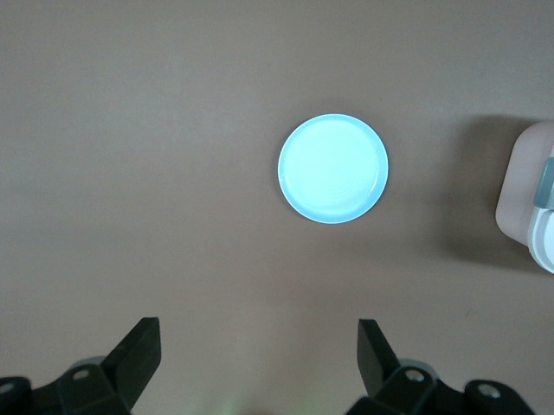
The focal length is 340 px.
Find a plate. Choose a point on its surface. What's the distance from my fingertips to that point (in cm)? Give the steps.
Where the fingertips would meet: pixel (258, 337), depth ≈ 16.4 cm
Plate: pixel (333, 160), depth ≈ 57.9 cm
Forward = object depth - fingertip depth = 57.9 - 16.4 = 41.5 cm
Right of the fingertips ≈ 10.3 cm
Down from the fingertips ≈ -15.0 cm
Total distance = sqrt(forward^2 + right^2 + down^2) = sqrt(41.5^2 + 10.3^2 + (-15.0)^2) = 45.3 cm
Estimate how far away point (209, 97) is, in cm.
58.0
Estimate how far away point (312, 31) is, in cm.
55.0
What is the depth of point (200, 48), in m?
0.567
